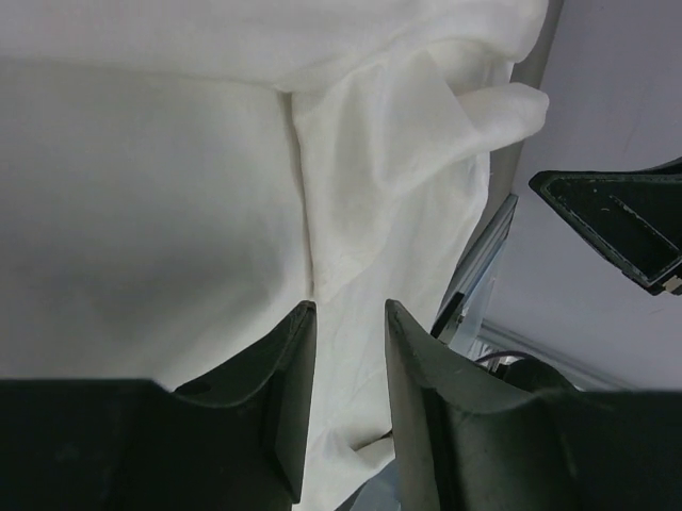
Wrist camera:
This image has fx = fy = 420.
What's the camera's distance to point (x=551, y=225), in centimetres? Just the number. 61.4
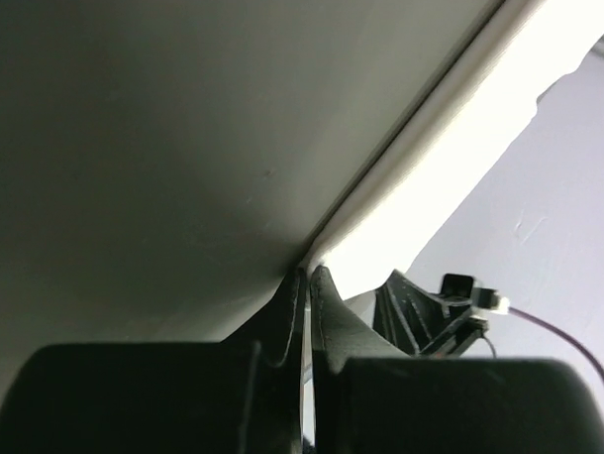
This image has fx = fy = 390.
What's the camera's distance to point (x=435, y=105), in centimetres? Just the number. 14.5
